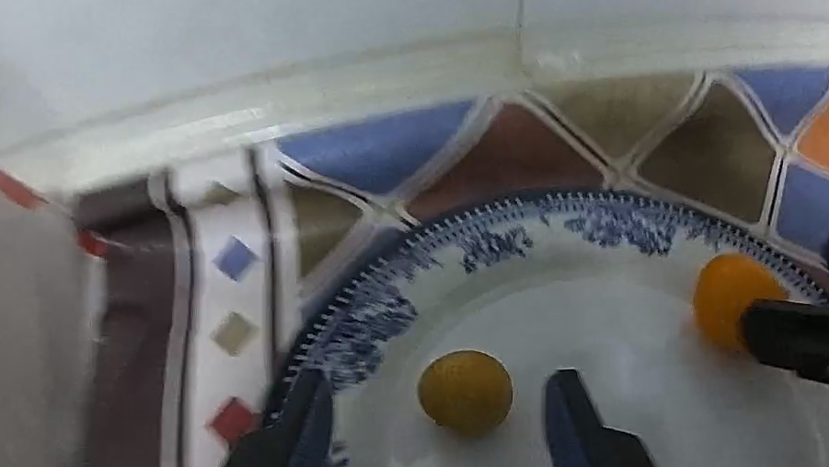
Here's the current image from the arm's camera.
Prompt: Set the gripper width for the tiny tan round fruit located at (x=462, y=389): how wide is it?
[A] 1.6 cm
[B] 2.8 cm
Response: [B]

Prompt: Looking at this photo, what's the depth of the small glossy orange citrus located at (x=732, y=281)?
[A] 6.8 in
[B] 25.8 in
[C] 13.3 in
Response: [A]

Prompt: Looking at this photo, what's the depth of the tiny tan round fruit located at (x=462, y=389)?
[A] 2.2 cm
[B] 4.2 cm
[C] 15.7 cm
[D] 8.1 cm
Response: [C]

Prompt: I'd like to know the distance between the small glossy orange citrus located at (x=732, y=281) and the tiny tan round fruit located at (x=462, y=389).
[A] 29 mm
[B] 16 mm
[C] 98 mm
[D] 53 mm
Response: [C]

